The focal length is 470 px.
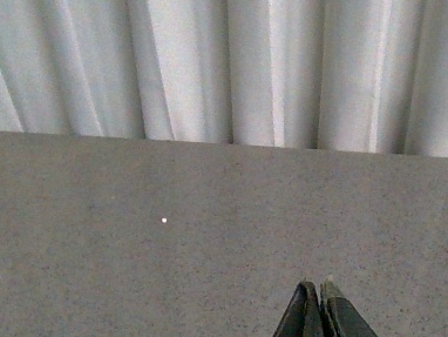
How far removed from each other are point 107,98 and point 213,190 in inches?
9.55

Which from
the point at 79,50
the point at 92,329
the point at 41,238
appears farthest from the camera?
the point at 79,50

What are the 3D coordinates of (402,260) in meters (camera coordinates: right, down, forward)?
(0.184, 0.095, 0.460)

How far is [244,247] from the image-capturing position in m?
0.50

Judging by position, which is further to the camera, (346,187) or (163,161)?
(163,161)

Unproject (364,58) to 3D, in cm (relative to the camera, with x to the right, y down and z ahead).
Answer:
(18.5, -14.5, 61.0)

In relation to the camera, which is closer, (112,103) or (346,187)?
(346,187)

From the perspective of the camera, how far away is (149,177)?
2.116ft

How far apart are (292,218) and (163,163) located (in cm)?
22.7

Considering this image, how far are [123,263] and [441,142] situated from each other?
46.8 cm

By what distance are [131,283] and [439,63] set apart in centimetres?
46.8

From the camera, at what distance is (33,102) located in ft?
2.47

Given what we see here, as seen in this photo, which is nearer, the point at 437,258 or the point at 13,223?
the point at 437,258

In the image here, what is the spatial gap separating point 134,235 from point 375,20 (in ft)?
1.29

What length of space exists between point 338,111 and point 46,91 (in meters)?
0.44

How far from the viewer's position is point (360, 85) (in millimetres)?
631

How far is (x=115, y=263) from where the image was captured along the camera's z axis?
480 mm

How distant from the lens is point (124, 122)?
74.9 centimetres

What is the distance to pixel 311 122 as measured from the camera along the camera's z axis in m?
0.71

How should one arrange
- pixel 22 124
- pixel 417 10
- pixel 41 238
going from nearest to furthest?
pixel 41 238
pixel 417 10
pixel 22 124

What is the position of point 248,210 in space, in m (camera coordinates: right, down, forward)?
(0.029, 0.051, 0.558)

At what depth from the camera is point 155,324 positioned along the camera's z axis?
15.83 inches

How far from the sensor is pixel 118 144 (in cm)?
74.7
